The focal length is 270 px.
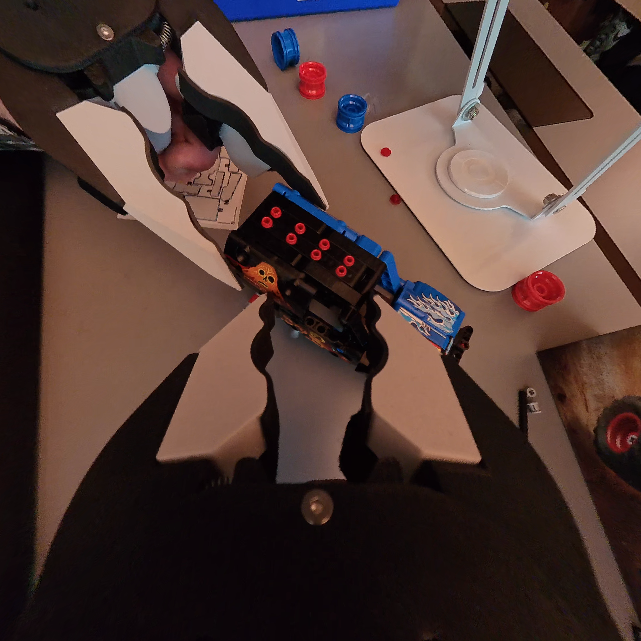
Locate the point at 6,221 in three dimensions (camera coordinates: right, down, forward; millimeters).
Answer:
(-249, -79, 213)

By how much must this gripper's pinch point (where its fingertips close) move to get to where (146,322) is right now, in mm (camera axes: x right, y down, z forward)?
(-139, 16, 60)

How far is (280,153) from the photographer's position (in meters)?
0.14

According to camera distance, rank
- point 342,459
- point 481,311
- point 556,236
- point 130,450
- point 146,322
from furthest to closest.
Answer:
point 556,236 > point 481,311 > point 146,322 > point 342,459 > point 130,450

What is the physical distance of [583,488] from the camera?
19.5 centimetres

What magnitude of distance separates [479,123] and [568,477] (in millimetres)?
359

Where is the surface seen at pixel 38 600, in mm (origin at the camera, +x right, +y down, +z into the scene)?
(-44, 43, 42)

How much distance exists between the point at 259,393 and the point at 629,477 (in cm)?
24.3

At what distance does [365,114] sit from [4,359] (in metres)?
0.39

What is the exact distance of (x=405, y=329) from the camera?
10.4cm

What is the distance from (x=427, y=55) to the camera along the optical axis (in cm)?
35.1

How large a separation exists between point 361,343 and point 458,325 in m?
0.07

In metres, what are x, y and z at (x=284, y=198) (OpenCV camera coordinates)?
(-0.021, -0.072, 0.158)

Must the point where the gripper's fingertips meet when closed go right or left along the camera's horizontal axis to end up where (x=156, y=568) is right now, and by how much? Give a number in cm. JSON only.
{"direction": "left", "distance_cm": 2.6}

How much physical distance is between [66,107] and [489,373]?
298mm

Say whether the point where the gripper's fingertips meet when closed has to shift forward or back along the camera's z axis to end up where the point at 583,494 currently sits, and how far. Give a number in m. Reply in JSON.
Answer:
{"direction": "forward", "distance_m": 0.041}

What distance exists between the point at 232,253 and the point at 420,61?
39.3 centimetres

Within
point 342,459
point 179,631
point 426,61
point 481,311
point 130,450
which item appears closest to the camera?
point 179,631

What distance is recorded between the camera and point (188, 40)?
127mm

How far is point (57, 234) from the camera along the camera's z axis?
0.23 metres

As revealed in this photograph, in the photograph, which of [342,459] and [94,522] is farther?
[342,459]

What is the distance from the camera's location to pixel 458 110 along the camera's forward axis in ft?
0.94

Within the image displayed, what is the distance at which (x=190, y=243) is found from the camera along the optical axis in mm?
136

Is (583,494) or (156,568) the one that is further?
(583,494)

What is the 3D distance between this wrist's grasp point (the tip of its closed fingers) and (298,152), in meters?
0.08

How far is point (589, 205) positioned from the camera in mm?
286

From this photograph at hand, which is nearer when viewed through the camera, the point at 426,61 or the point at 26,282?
the point at 26,282
